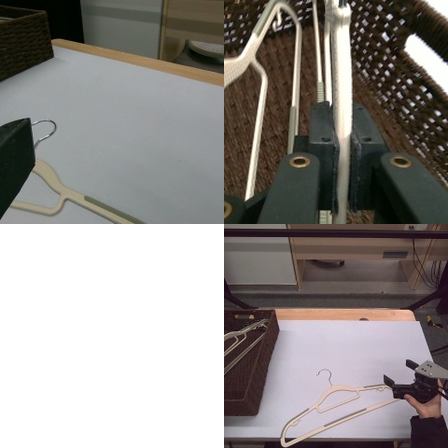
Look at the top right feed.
Comparing point <296, 187> with point <419, 30>, the object at greater depth is point <419, 30>.
Point <394, 94> is at a depth of 26 centimeters.
Depth-wise, point <321, 46> exceeds point <229, 25> by 4 centimeters.
Point <287, 6> appears at a camera distance of 29 centimeters.
In this image, the depth of point <241, 160> is roughly 23 centimeters.
